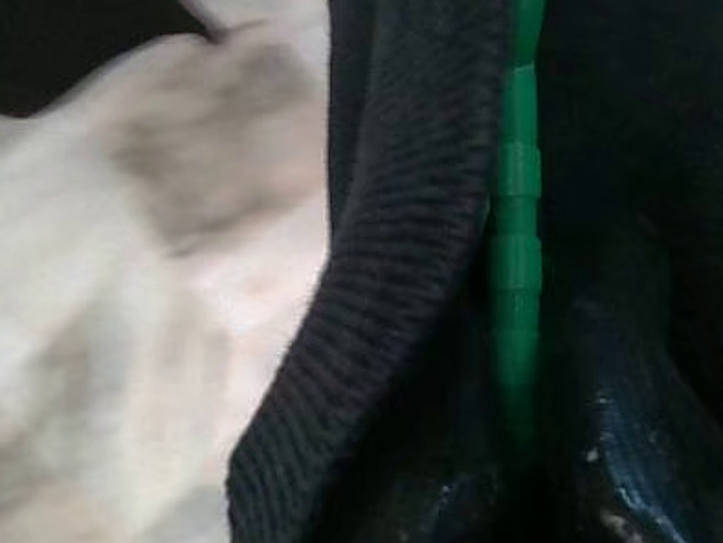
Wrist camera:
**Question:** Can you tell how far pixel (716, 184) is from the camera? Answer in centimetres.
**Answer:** Roughly 8.5 cm.

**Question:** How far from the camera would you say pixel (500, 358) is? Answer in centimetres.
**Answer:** Roughly 6.9 cm from the viewpoint.

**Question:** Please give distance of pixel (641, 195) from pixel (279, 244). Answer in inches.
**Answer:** About 34.2 in apart.

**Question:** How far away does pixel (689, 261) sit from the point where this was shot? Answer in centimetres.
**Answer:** I'd estimate 8.3 cm.

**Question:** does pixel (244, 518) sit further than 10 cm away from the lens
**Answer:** Nope.

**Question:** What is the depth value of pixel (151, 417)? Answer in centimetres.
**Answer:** Its depth is about 100.1 cm.

